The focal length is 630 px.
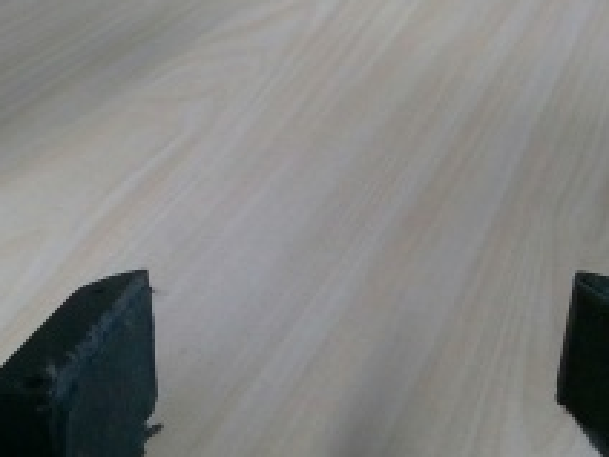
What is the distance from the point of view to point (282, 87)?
0.283 metres

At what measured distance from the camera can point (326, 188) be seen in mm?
240

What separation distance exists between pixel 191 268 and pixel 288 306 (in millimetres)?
35

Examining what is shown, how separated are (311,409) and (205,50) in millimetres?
186

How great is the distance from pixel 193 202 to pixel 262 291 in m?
0.047

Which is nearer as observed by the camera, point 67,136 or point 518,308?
point 518,308

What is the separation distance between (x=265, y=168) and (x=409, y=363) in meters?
0.097

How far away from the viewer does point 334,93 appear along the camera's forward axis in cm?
28.4

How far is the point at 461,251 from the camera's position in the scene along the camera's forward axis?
0.740ft

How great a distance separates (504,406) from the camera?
0.183 m

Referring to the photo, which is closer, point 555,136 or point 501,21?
point 555,136

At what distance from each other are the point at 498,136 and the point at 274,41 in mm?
116

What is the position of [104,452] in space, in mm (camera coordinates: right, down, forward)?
(-26, 29, 79)

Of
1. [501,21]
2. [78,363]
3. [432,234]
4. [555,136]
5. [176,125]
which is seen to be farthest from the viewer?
[501,21]

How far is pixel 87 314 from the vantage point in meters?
0.084

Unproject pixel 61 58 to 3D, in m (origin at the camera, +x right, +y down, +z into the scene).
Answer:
(-0.106, -0.074, 0.277)

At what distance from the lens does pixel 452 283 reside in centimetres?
21.4

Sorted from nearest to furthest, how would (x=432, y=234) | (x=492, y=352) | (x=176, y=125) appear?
(x=492, y=352)
(x=432, y=234)
(x=176, y=125)

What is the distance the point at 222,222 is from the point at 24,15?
0.159 meters

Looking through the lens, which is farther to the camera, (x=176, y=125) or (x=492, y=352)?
(x=176, y=125)

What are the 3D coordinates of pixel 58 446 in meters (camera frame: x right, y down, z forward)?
(-0.027, 0.024, 0.067)

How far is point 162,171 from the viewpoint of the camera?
0.774ft

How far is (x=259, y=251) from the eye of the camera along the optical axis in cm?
21.5
